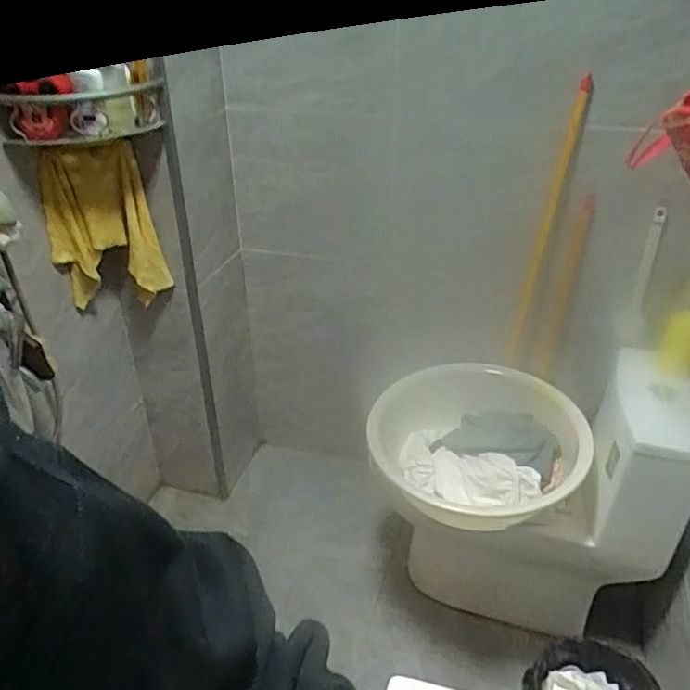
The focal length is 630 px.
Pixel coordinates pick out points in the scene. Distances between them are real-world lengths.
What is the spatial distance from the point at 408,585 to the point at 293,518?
0.407 meters

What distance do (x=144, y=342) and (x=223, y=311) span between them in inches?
8.86

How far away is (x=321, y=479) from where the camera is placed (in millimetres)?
1928

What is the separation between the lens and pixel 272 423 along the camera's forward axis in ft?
6.588

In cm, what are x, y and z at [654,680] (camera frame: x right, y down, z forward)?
(58.8, 63.8, 120.2)

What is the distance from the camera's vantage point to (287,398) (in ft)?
6.515

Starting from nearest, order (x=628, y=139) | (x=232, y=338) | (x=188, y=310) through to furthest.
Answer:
(x=628, y=139), (x=188, y=310), (x=232, y=338)

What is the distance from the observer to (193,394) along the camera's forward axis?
173.2cm

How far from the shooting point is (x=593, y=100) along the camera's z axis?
1.386m

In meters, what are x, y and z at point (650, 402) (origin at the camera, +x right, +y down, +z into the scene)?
(0.672, 0.125, 1.390)

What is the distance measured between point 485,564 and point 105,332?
1.096 meters

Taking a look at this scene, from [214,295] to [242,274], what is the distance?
7.09 inches

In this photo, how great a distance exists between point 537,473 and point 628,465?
0.174m

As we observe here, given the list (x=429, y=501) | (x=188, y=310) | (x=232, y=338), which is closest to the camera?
(x=429, y=501)

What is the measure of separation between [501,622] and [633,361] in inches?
28.21

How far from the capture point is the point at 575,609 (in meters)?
1.428

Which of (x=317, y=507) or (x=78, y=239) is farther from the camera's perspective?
(x=317, y=507)

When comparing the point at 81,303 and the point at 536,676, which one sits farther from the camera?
the point at 81,303

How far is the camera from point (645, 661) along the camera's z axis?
124.9cm

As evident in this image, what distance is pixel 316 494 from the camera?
6.231 feet

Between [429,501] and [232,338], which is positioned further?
[232,338]

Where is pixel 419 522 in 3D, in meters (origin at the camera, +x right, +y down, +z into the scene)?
(0.193, 0.458, 1.629)

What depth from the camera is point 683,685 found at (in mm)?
1157
